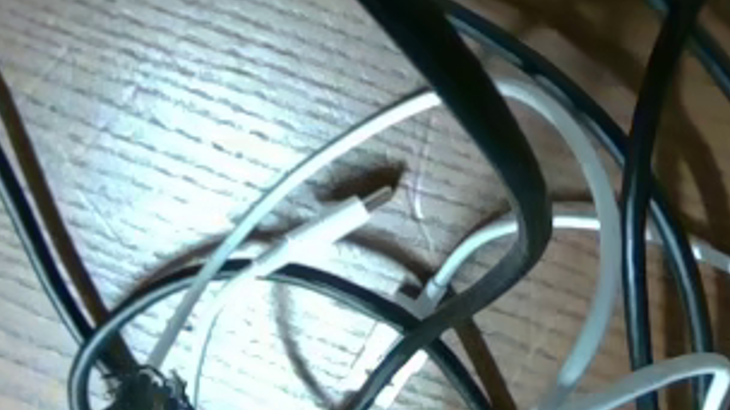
Q1. How far is point 130,190 from me, looking through this camera in cm?
A1. 17.9 cm

Q2. Point 15,332 nearer to the lens than point 243,133? Reply YES or NO.
A2. NO

Q3. Please report the distance between the lens and point 618,73. I need it in cm.
A3. 14.9 cm

Q4. How far back from the lens is point 358,113 in cm?
A4. 16.2 cm

Q5. does point 92,372 exceed 10 cm in distance from the camera
Reply YES or NO.
A5. YES

Q6. how far away is point 66,82 from point 243,133
I need it in cm.
A6. 4.0 cm

Q7. Camera-to-point 66,82 range in cm?
A7. 17.2 cm

